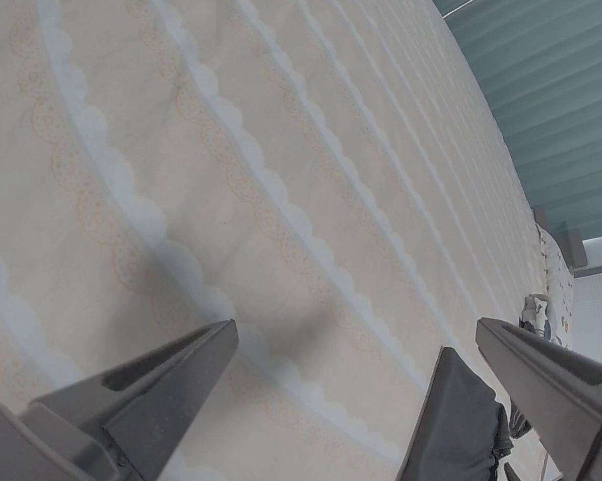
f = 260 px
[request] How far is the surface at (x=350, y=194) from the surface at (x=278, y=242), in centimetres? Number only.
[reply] 8
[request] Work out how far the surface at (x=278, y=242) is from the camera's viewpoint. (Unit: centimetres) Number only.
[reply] 17
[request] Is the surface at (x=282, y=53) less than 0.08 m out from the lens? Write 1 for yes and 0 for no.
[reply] 0
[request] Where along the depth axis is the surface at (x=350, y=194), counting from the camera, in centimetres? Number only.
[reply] 21
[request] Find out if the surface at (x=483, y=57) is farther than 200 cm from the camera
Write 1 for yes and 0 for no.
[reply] 0
